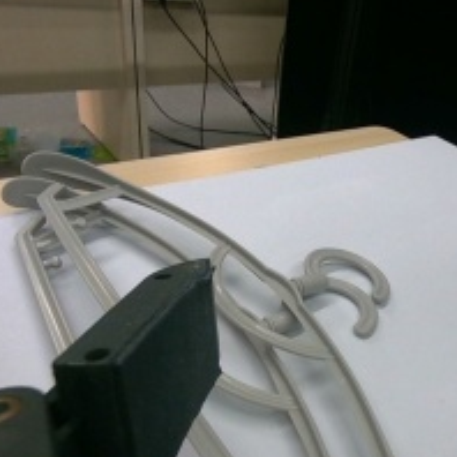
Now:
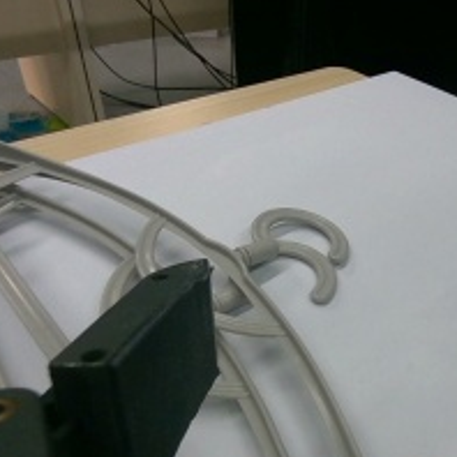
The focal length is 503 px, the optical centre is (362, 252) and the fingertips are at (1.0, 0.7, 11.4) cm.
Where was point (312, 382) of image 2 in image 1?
[355, 401]
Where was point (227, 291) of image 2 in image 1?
[283, 316]
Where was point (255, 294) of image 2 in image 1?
[307, 320]
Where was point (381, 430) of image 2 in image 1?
[416, 451]
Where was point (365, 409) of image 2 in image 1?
[403, 432]
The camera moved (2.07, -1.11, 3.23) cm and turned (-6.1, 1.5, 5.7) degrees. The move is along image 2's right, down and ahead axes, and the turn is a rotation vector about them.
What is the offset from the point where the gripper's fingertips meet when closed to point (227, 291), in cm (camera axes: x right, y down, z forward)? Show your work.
Match in image 1: (283, 316)
Lens distortion: small
Corrected for the turn = (283, 316) rotated by (6.1, -1.5, -5.7) degrees = (274, 270)
Parallax in x = 274 - 227 = 47 px
Pixels from centre = 274 - 362 = -88 px
Depth = (focal length × move right - pixels from centre × move ahead) / parallax = (503 × 2.07 - (-88) × 3.23) / 47 = (1041.21 - (-284.24)) / 47 = 1325.45 / 47 = 28.2 cm
Right of the camera = (x - centre x) × depth / focal length = (227 - 362) × 28.2 / 503 = -7.6 cm
Down from the camera = (y - centre y) × depth / focal length = (291 - 252) × 28.2 / 503 = 2.2 cm
From the fingertips = (right, down, depth) - fingertips = (-7.6, 2.2, 28.2) - (1.0, 0.7, 11.4) = (-8.6, 1.5, 16.8) cm
Between the fingers? no
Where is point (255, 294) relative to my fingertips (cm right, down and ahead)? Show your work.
Match in image 1: (307, 320)
Lens distortion: small
Corrected for the turn = (307, 320) rotated by (6.1, -1.5, -5.7) degrees = (299, 272)
Parallax in x = 299 - 255 = 44 px
Pixels from centre = 299 - 362 = -63 px
Depth = (focal length × move right - pixels from centre × move ahead) / parallax = (503 × 2.07 - (-63) × 3.23) / 44 = (1041.21 - (-203.49)) / 44 = 1244.7 / 44 = 28.3 cm
Right of the camera = (x - centre x) × depth / focal length = (255 - 362) × 28.3 / 503 = -6.0 cm
Down from the camera = (y - centre y) × depth / focal length = (294 - 252) × 28.3 / 503 = 2.4 cm
From the fingertips = (right, down, depth) - fingertips = (-6.0, 2.4, 28.3) - (1.0, 0.7, 11.4) = (-7.0, 1.7, 16.9) cm
Between the fingers? no
